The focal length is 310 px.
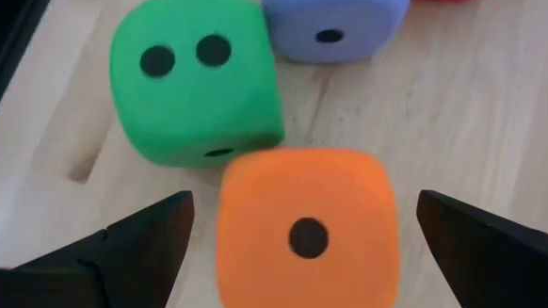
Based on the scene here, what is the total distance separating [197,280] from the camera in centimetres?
22.3

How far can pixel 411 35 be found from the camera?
0.225 metres

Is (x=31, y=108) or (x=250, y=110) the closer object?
(x=250, y=110)

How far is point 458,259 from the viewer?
3.47 inches

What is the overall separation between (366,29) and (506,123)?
0.116m

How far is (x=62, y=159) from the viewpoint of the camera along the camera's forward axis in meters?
0.248

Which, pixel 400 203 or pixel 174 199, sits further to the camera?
pixel 400 203

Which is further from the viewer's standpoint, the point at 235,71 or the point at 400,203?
the point at 400,203

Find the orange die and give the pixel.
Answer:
(301,234)

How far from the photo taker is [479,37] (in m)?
0.218

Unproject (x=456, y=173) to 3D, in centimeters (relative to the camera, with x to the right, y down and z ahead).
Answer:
(12.2, 1.3, 20.9)

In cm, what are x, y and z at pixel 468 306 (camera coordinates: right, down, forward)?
(5.4, 4.2, 8.5)

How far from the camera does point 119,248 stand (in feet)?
0.225

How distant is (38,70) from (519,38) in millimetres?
368

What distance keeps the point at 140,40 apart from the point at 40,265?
121 mm

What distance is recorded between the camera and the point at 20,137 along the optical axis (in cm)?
25.6

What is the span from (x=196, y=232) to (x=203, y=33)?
13.8 cm

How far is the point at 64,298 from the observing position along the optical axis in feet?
0.173
